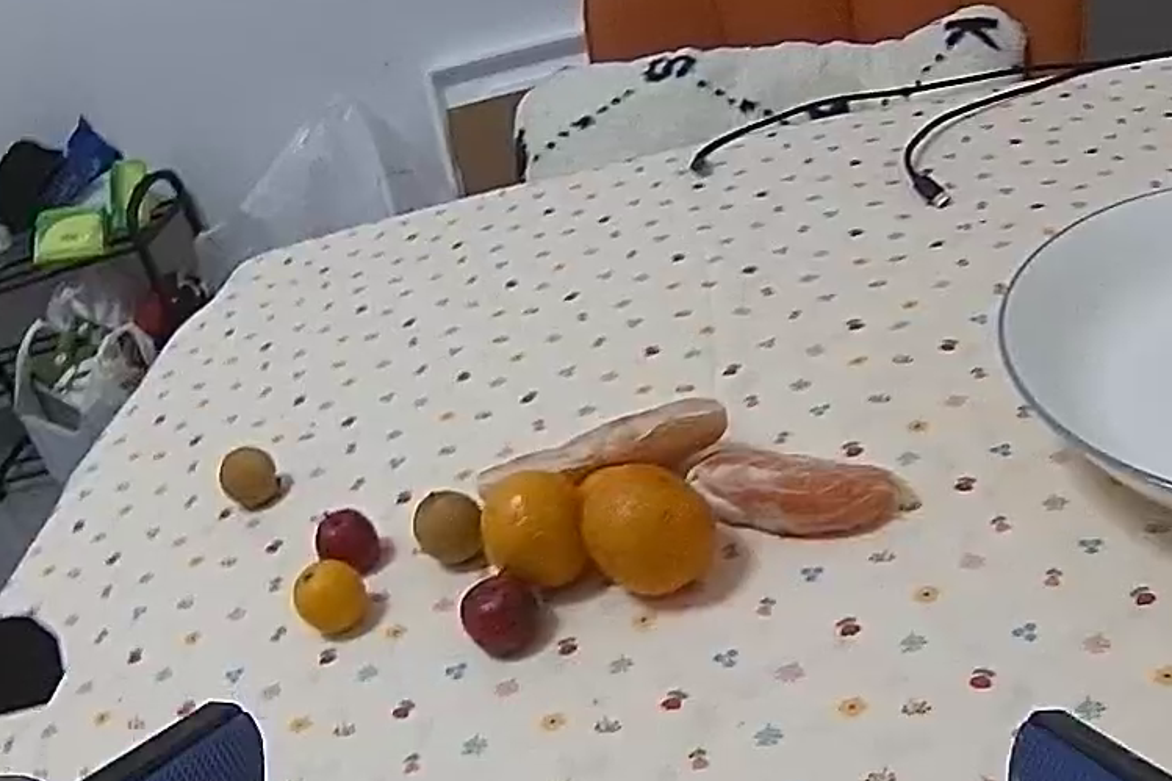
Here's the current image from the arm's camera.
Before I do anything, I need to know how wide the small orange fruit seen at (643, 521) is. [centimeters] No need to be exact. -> 4 cm
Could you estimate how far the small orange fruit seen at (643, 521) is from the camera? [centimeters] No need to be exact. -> 36 cm
